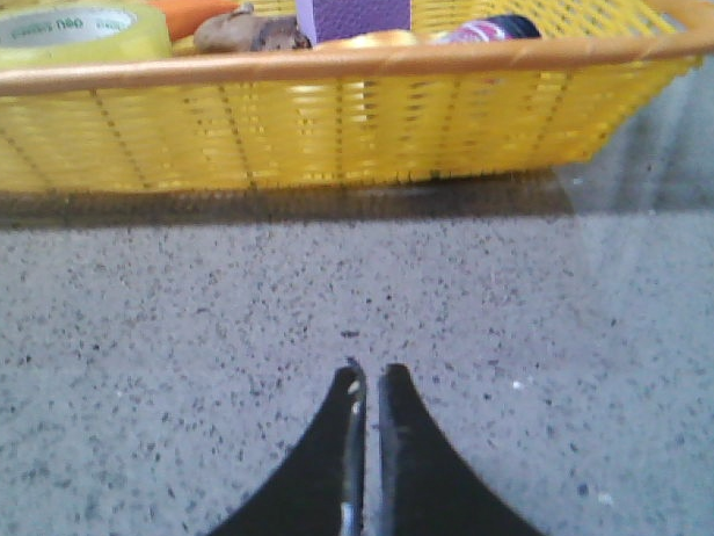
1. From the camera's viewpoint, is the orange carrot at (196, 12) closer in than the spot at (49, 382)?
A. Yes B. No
B
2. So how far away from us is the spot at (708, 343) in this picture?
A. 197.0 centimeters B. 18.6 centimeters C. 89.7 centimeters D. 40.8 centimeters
B
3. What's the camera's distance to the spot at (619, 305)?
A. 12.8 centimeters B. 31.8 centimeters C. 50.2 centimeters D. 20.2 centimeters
D
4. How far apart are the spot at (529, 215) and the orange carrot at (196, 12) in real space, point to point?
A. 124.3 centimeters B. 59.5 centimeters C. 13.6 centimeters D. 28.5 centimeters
D
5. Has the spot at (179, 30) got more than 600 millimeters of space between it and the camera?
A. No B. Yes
A
